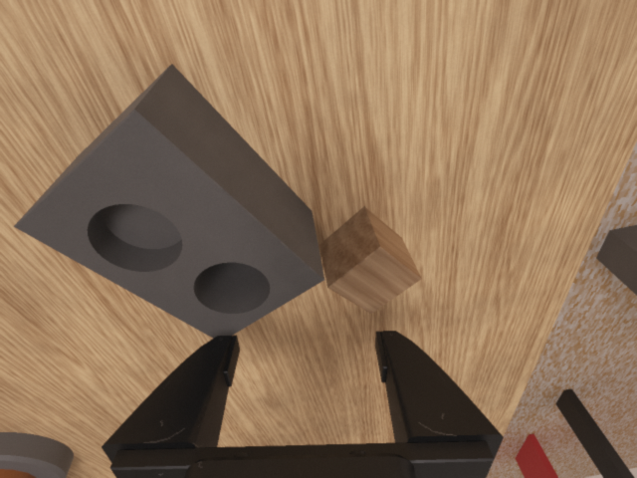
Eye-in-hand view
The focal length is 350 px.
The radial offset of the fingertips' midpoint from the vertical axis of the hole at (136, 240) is 8.2 centimeters.
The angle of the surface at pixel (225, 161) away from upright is 0°.
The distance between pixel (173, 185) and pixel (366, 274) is 9.9 centimeters.
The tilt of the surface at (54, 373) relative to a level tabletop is 0°.
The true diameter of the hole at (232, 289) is 3.0 centimeters.
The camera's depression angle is 50°.
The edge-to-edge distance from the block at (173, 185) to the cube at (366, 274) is 1.9 centimeters.
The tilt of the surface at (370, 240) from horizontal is 90°.
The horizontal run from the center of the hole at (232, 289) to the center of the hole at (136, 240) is 4.1 centimeters.
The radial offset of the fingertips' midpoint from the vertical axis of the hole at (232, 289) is 4.1 centimeters.
